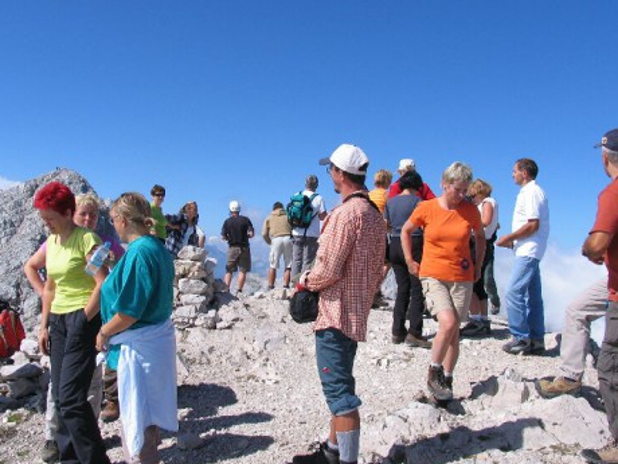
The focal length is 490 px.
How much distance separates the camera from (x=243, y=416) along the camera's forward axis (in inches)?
268

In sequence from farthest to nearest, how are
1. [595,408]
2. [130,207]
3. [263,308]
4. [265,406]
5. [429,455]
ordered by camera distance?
[263,308] → [265,406] → [595,408] → [429,455] → [130,207]

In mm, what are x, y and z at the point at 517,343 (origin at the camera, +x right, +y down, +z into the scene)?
(3440, 1844, 8244)

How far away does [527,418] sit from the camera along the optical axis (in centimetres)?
526

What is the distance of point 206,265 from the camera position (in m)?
11.2

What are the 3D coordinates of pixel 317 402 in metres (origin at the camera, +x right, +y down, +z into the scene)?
(0.12, 2.50, 7.22)

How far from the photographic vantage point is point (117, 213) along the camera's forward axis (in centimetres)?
401

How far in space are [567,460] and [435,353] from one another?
1700 millimetres

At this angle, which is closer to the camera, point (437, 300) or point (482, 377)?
point (437, 300)

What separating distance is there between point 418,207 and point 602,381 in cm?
276

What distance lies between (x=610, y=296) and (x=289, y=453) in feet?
11.9

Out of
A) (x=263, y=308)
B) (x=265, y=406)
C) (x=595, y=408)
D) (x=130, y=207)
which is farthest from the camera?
(x=263, y=308)

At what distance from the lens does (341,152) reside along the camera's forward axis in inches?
166

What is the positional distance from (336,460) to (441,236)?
287cm

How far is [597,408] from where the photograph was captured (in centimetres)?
581

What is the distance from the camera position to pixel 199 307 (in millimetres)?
10514

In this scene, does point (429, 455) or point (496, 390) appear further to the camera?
point (496, 390)

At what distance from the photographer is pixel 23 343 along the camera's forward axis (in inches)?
336

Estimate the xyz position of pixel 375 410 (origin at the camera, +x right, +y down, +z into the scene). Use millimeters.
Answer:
(874, 2363, 6534)

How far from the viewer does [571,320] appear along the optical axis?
19.0 feet

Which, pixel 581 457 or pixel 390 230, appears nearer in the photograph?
pixel 581 457

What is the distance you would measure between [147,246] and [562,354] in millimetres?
4858

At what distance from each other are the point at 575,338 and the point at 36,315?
1221 centimetres
